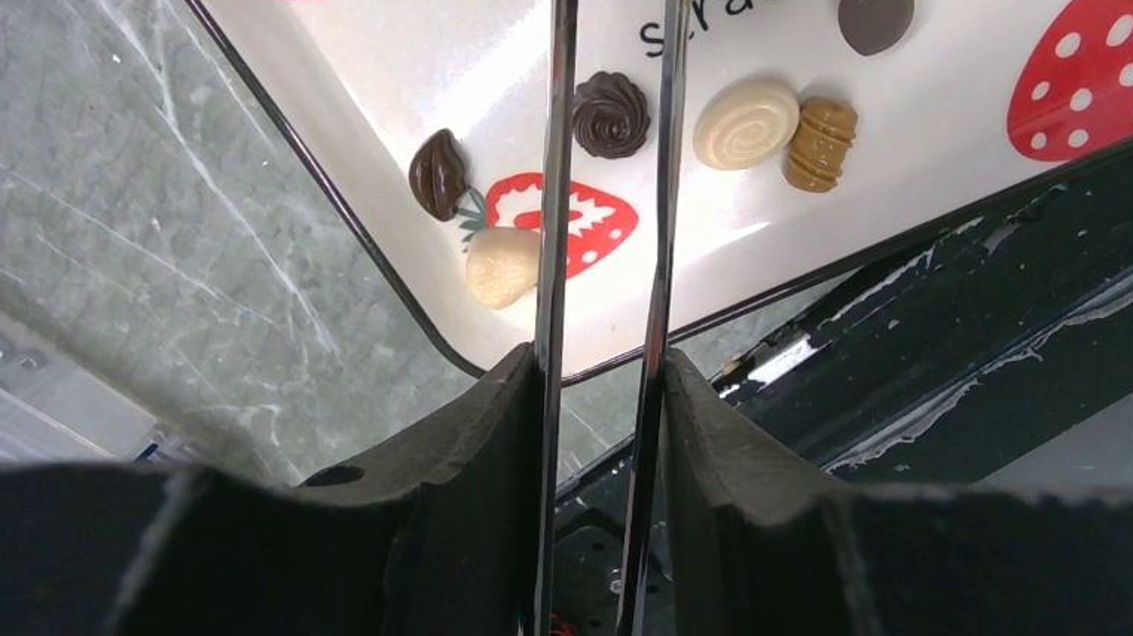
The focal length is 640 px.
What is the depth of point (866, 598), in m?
0.030
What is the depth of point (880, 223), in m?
0.235
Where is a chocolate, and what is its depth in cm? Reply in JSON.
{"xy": [610, 104], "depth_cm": 21.7}
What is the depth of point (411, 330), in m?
0.272
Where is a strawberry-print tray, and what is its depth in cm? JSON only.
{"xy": [1083, 37], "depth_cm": 21.4}
